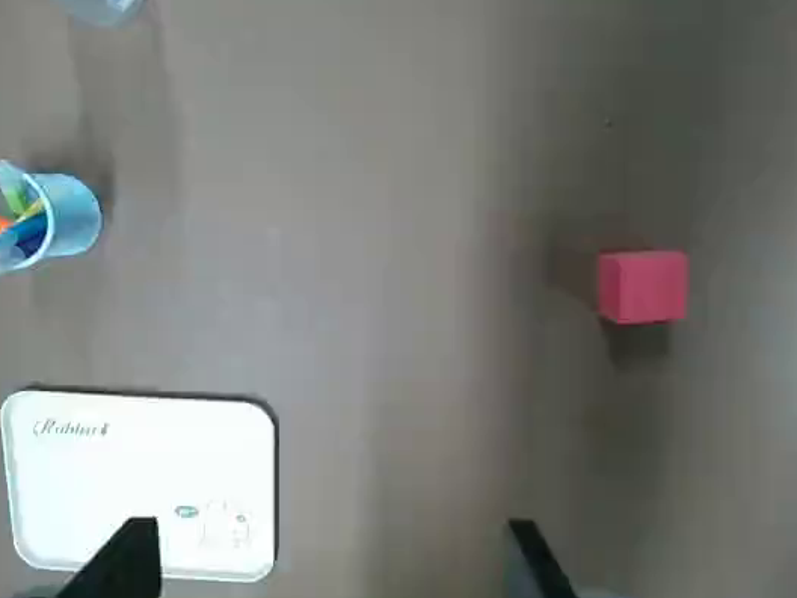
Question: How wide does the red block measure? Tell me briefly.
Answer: Somewhere near 80 millimeters.

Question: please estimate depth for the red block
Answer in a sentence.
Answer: The depth is 538 millimeters.

